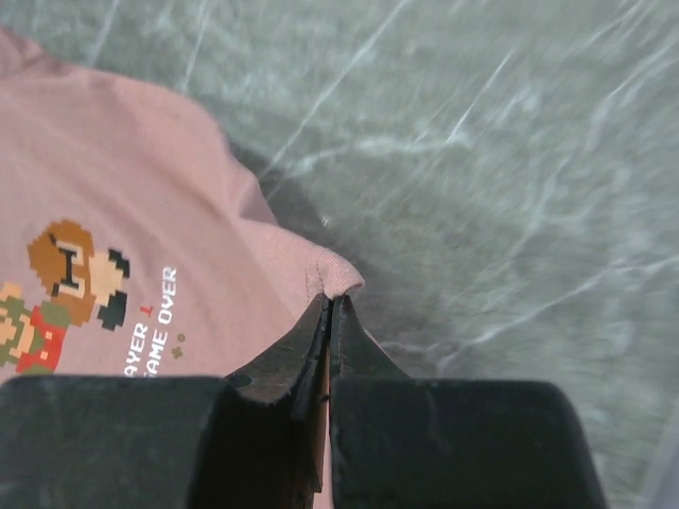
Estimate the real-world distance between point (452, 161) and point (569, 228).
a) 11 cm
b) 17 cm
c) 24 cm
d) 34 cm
a) 11 cm
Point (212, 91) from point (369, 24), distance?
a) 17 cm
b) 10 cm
a) 17 cm
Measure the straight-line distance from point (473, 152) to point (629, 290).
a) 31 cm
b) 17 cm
b) 17 cm
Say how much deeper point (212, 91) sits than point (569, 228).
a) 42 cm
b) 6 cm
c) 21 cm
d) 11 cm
b) 6 cm
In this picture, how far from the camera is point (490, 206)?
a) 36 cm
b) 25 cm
a) 36 cm
